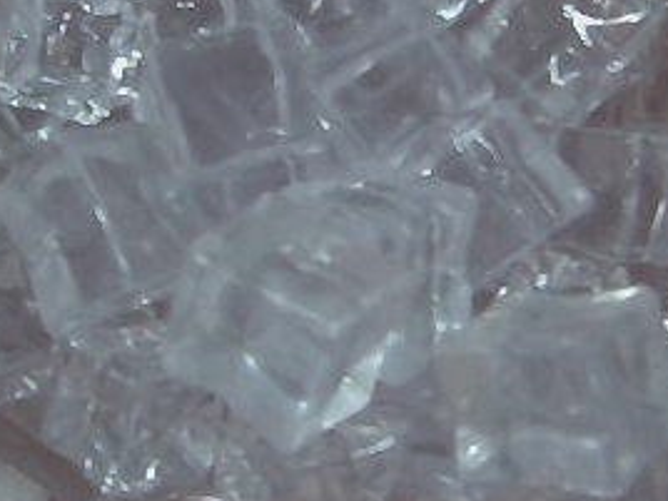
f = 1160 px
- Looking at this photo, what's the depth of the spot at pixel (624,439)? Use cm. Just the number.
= 16.3
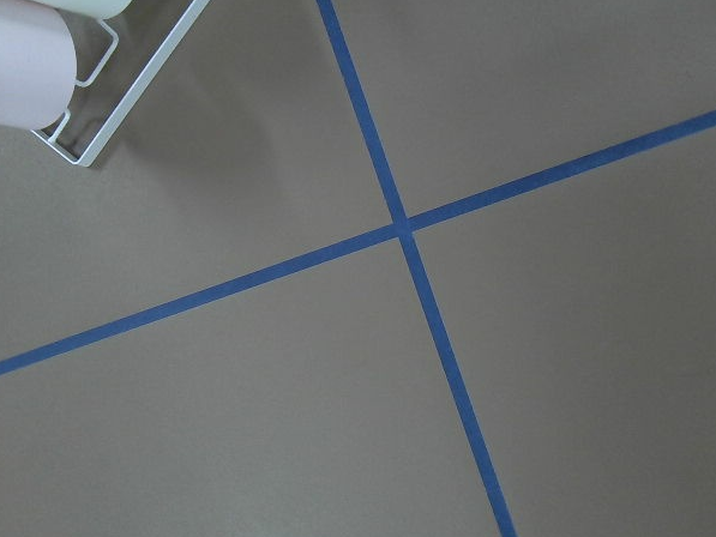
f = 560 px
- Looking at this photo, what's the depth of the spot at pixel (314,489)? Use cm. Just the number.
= 40.0
